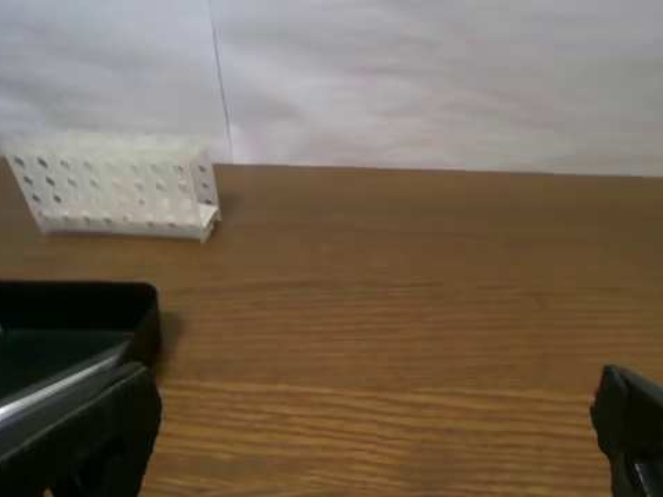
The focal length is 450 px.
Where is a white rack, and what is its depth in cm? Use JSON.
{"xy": [108, 184], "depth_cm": 45.2}
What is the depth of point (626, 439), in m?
0.086
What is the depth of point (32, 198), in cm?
46.2
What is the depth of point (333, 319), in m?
0.375
